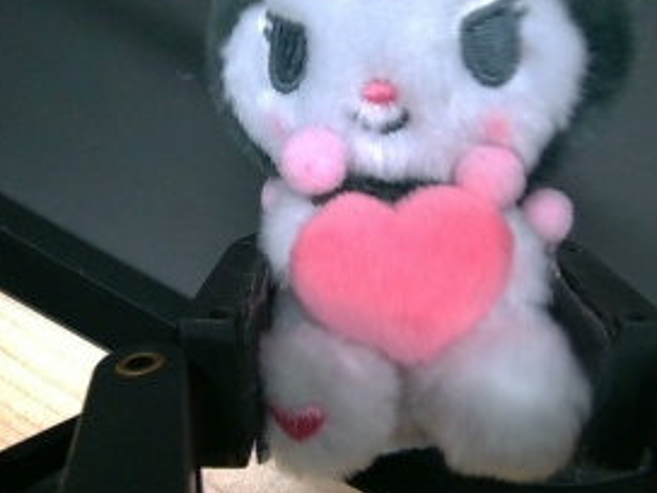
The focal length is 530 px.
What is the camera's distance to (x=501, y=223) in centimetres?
6.3

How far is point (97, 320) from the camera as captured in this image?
4.48 inches

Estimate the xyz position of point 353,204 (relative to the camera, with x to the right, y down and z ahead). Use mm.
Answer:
(3, -5, 63)

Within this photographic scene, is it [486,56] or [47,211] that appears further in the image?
[47,211]

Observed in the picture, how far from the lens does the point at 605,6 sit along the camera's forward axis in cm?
6.3

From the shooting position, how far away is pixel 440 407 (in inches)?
2.43

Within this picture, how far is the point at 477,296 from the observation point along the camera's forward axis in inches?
2.36

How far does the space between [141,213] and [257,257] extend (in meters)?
0.058

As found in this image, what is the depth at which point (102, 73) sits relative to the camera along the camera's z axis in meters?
0.136

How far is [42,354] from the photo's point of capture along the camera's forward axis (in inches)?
5.40

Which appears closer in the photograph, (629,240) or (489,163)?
(489,163)

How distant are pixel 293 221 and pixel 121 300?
0.080 metres

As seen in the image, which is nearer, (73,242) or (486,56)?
(486,56)

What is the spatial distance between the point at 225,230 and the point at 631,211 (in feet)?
0.325

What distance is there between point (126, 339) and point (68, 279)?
0.116ft

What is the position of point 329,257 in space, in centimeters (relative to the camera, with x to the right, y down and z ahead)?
(0.0, 0.1, 6.1)

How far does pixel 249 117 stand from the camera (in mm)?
73

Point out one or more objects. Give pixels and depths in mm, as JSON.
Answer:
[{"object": "black oval tray", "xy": [30, 109], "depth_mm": 138}]
